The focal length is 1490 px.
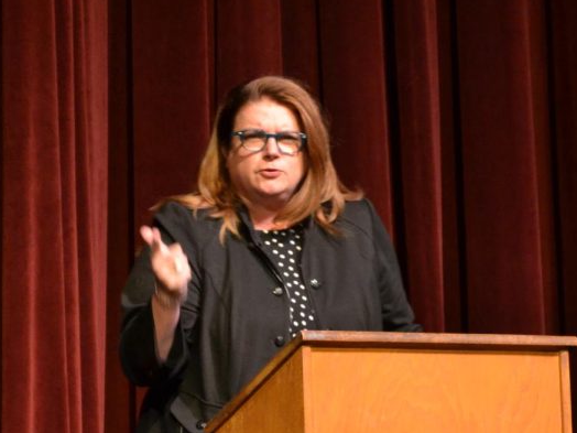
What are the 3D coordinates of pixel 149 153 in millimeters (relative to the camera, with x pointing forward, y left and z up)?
(3881, 361, 162)

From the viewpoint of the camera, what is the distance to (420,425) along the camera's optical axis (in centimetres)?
188

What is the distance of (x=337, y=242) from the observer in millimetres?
2651

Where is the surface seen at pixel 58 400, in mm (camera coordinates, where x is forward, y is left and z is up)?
(3591, 552, -442)

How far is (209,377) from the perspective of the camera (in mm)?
2489

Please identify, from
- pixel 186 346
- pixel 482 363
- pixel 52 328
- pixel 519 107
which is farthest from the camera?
pixel 519 107

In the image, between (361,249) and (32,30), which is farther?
(32,30)

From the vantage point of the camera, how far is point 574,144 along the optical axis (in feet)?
14.4

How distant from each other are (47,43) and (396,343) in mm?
2059

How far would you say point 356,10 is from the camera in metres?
4.10

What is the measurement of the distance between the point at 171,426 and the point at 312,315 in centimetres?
30

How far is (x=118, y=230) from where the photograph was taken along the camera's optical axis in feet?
12.9

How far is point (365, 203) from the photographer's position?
281 centimetres

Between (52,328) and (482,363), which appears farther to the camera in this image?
(52,328)

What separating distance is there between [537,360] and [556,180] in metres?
2.56

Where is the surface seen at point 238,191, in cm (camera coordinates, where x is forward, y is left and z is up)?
(271, 9, 5)

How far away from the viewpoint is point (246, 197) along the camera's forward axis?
2.70 metres

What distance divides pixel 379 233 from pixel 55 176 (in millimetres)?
1161

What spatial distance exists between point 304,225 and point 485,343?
2.68 ft

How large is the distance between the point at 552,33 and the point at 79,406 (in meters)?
1.85

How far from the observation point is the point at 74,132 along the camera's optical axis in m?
3.71

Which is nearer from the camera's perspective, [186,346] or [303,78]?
[186,346]

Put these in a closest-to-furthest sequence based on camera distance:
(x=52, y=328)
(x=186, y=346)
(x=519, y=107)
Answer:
(x=186, y=346)
(x=52, y=328)
(x=519, y=107)
